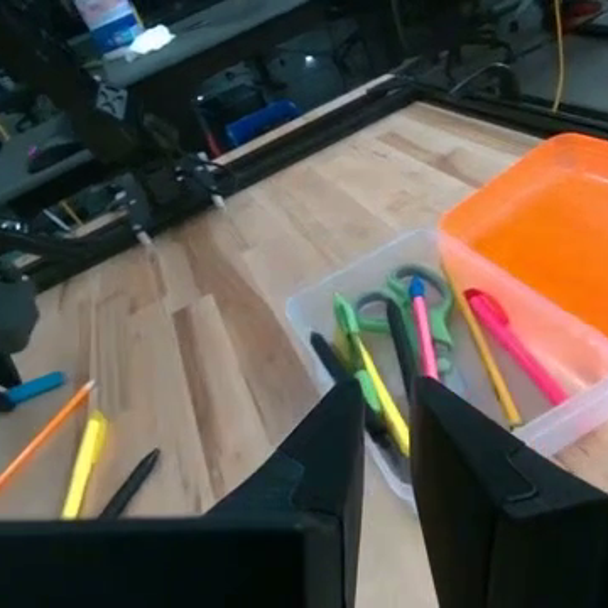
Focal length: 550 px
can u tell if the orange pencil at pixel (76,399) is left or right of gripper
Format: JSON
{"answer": "left"}
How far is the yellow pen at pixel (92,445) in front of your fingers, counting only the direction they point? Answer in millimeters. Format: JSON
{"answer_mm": 246}
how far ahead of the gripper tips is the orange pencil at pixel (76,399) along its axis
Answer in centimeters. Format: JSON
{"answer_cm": 31.6}
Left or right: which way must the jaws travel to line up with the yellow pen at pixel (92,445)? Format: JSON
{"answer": "left"}
